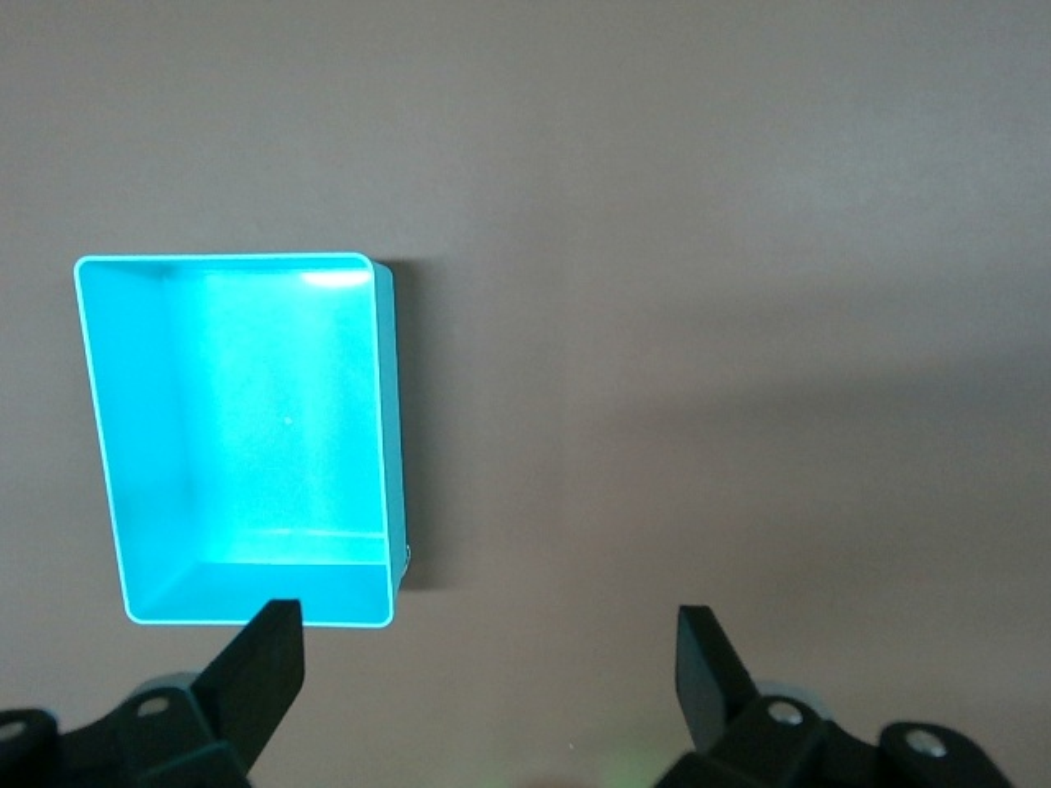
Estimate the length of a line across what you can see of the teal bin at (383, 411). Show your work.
Physical size ≈ 25.1 cm
Edges: (101, 449), (401, 433)
Apparent size = √((401 - 101)² + (449 - 433)²) = 300 px
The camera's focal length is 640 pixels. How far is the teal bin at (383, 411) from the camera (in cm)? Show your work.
Distance = focal length × physical size / apparent size = 640 × 25.1 / 300 = 53.5 cm
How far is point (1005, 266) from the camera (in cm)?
57.8
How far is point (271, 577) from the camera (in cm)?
63.3
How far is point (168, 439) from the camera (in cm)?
60.9
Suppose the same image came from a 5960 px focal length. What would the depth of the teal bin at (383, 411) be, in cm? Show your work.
Distance = focal length × physical size / apparent size = 5960 × 25.1 / 300 = 498.7 cm
